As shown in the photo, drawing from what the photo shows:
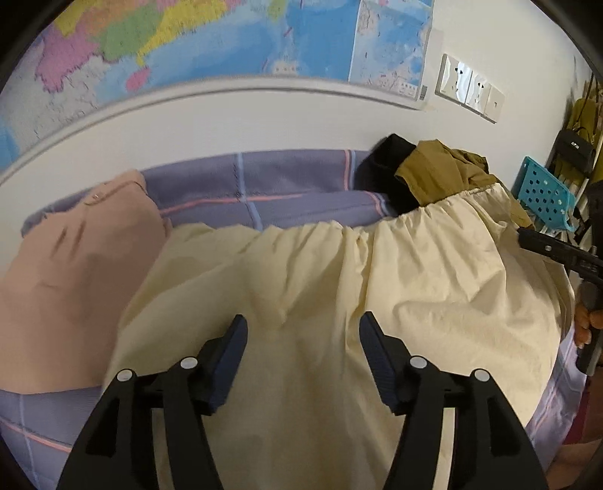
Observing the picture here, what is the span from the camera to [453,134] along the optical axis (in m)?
0.346

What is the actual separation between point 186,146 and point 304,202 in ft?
0.578

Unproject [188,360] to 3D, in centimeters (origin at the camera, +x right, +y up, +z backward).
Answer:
(-4.3, -4.0, -7.2)

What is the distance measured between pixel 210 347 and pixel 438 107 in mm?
459

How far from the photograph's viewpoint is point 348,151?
329 millimetres

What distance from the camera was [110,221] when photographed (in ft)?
0.602

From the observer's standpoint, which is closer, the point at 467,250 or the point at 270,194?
the point at 467,250

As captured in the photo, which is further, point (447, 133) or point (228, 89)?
point (447, 133)

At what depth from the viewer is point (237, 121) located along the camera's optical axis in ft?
0.841

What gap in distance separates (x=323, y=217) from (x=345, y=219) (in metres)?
0.025

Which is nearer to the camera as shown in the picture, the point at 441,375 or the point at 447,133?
the point at 441,375

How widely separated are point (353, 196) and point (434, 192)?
114 millimetres

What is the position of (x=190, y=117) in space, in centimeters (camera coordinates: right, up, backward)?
(-14.2, 17.0, -23.0)

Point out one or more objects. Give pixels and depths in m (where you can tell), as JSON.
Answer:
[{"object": "large cream garment", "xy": [415, 283], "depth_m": 0.150}, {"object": "blue crate", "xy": [543, 192]}, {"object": "map", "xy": [226, 38]}, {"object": "pink garment", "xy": [75, 264]}]

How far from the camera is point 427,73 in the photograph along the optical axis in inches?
9.53

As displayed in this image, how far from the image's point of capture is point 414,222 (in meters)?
0.196

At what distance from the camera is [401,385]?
0.214ft

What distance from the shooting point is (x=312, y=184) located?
0.331m
